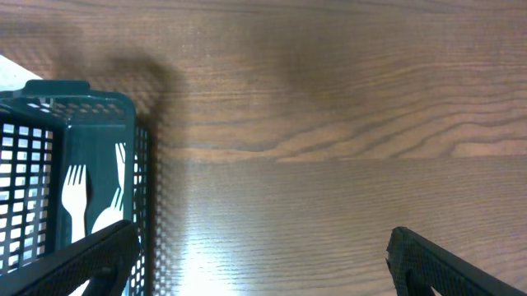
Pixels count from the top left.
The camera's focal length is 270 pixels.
Would the black basket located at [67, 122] remain out ahead of the end effector after it moves 0.4m forward? No.
Can you tell me the distance from the gripper's fingers to the fork located at [74, 188]? 0.293m.
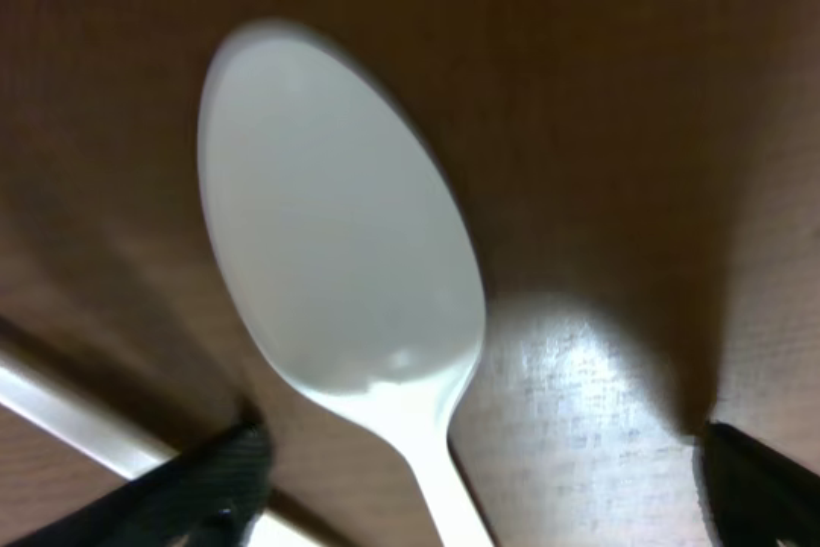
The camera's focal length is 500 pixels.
Can you tell me the distance from the gripper's fingers to the white spoon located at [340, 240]? 0.049m.
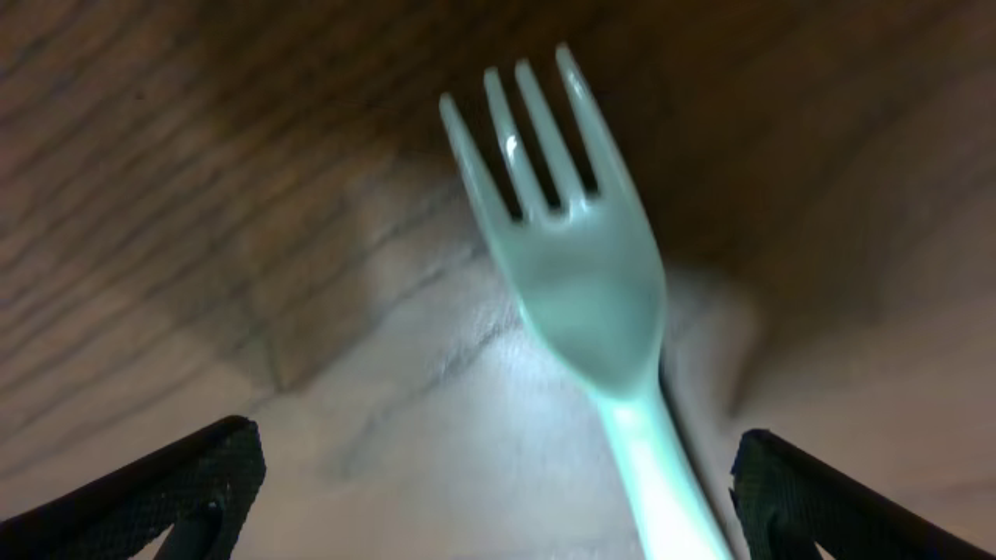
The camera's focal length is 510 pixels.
Can you tell me the distance from the gripper's fingers to the fork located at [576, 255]? 0.042m.
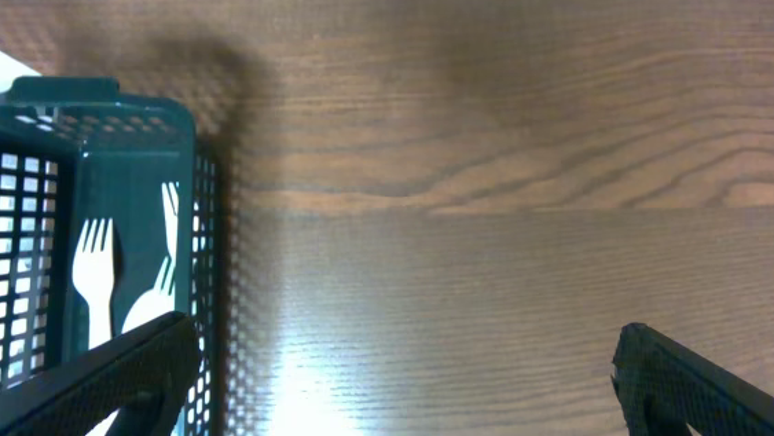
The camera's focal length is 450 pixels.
Can you tell me the distance from the gripper's fingers to the black basket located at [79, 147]? 0.308m.
